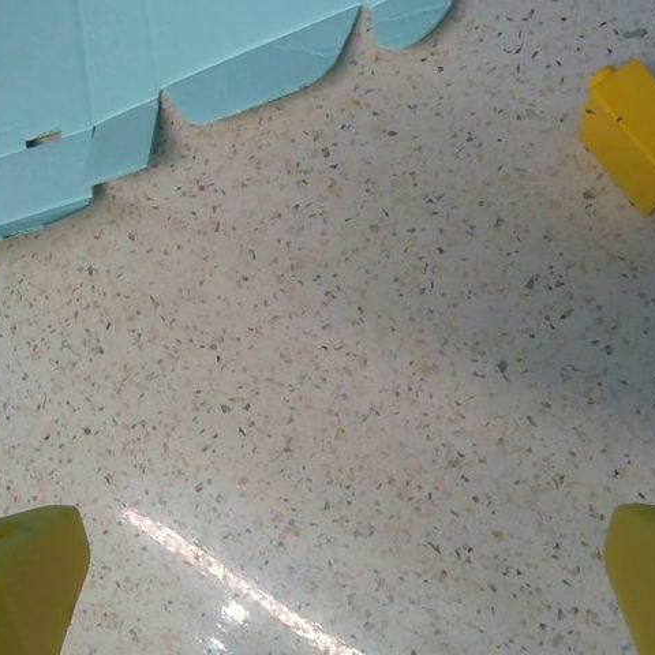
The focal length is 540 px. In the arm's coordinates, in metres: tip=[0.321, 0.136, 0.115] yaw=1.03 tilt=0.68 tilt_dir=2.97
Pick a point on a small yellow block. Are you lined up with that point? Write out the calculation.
Small yellow block: pixel (644, 139)
Where the gripper would land if it went straight down: (426, 473)
Gap right in the picture ≈ 0.073 m
Gap up in the picture ≈ 0.098 m
Picture right, in the arm's axes = (cos(yaw), sin(yaw)) = (cos(1.03), sin(1.03)) = (0.515, 0.857)
Picture up, in the arm's axes = (-sin(yaw), cos(yaw)) = (-0.857, 0.515)
Move = gap right · picture right + gap up · picture up = 0.073 · (0.515, 0.857) + 0.098 · (-0.857, 0.515) = (-0.046, 0.113) m
Target = tip + move = (0.321, 0.136) + (-0.046, 0.113) = (0.275, 0.249) m
Length of the move = √((-0.046)² + 0.113²) = 0.122 m
Lined up (within 0.02 m)? 0.122 ≥ 0.02, so no
